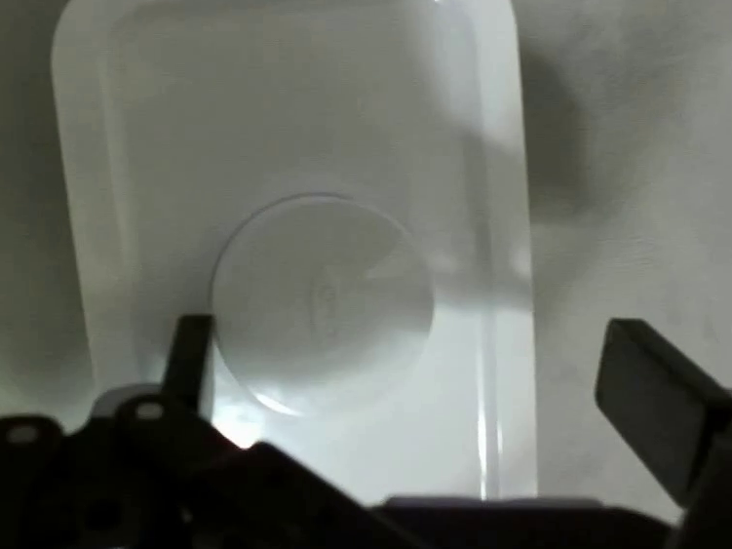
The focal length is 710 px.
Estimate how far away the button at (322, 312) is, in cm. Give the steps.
Actual size ≈ 5.6 cm
Endpoints: (284, 203), (355, 405)
Size in the image = √((355 - 284)² + (405 - 203)²) = 214 px
Distance from the camera = focal length × actual size / size in the image = 710 × 5.6 / 214 = 18.6 cm
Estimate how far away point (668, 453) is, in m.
0.133
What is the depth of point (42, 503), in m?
0.098
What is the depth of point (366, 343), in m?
0.186
